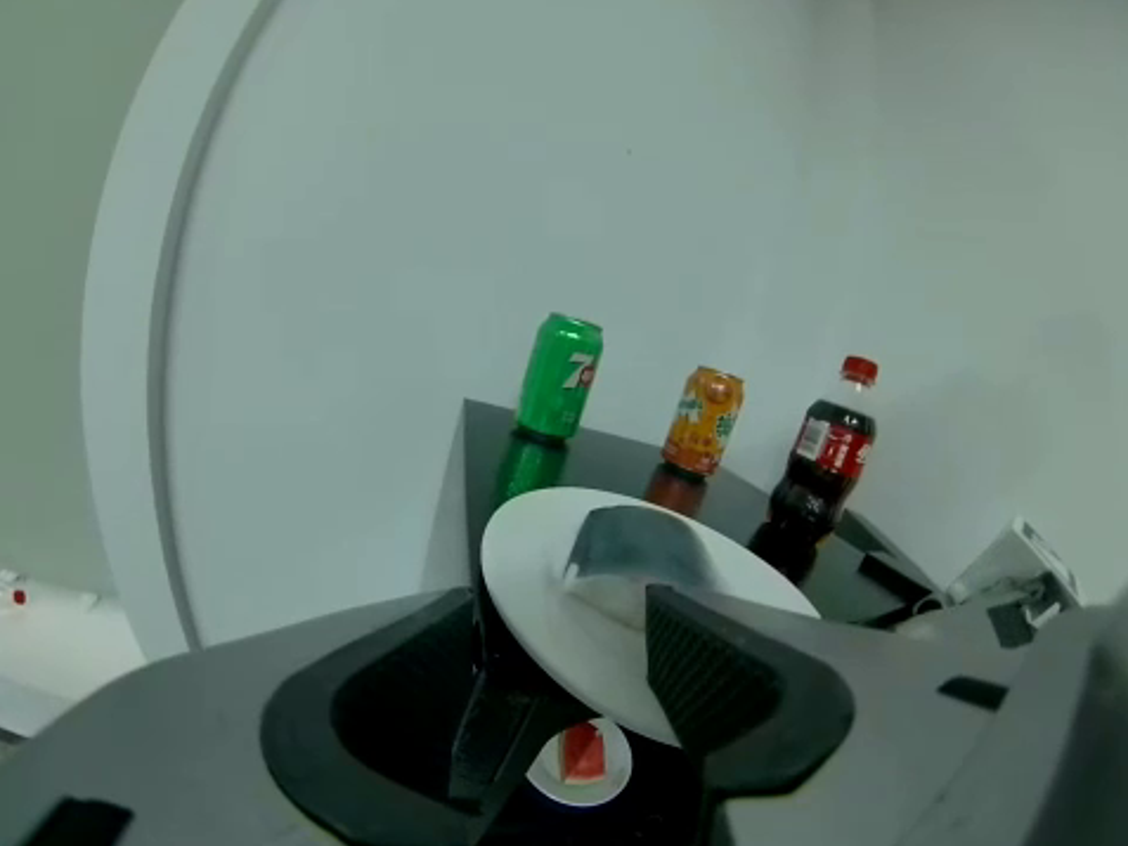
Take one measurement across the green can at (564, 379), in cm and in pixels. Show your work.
Real size ≈ 6.1 cm
Edges: (527, 369), (591, 387)
Size in pixels = √((591 − 527)² + (387 − 369)²) = 66 px
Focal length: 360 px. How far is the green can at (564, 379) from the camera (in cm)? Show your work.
Distance = focal length × real size ÷ size in pixels = 360 × 6.1 ÷ 66 = 33.3 cm
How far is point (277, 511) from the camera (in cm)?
36.1
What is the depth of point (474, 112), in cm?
32.5
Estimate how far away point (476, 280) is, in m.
0.393
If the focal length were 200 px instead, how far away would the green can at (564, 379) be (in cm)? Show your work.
Distance = focal length × real size ÷ size in pixels = 200 × 6.1 ÷ 66 = 18.5 cm
